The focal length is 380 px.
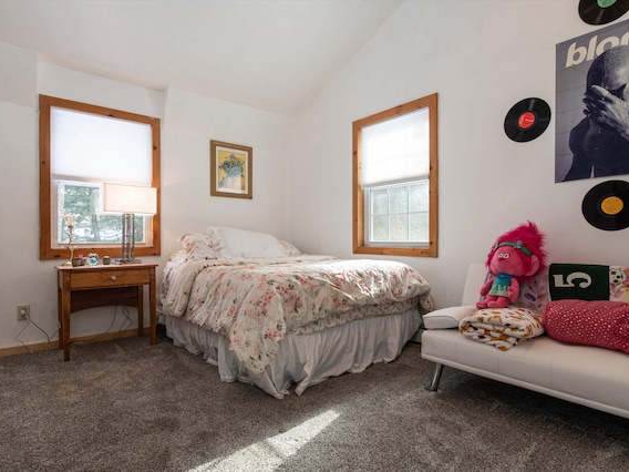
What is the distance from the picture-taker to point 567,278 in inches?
83.4

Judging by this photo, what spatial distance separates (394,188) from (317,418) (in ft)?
7.31

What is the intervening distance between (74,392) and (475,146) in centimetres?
307

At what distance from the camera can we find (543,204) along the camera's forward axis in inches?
96.0

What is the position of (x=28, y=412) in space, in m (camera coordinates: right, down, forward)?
(-1.44, 0.89, 1.93)

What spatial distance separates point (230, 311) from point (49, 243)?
1.89 meters

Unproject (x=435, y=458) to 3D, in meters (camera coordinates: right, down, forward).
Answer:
(0.49, 0.89, 1.50)

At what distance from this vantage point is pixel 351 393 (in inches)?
83.9

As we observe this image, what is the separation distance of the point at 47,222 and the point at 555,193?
148 inches

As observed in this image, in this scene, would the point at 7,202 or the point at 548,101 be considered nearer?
the point at 548,101

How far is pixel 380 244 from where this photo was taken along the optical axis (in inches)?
142

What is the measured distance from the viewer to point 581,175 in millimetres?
2270

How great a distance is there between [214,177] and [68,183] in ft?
4.21

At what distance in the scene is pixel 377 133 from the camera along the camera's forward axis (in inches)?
140

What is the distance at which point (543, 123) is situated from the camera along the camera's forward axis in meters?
2.44

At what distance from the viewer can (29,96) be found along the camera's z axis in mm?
2991

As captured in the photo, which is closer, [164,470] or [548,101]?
[164,470]

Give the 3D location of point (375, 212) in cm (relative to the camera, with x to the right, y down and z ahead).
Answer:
(60, -23, 366)

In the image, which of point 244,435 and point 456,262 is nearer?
point 244,435

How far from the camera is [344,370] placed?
244cm

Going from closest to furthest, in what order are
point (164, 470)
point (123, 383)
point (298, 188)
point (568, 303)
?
point (164, 470), point (568, 303), point (123, 383), point (298, 188)

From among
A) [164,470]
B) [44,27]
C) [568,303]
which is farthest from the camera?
[44,27]

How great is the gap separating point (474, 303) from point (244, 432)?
1.57m
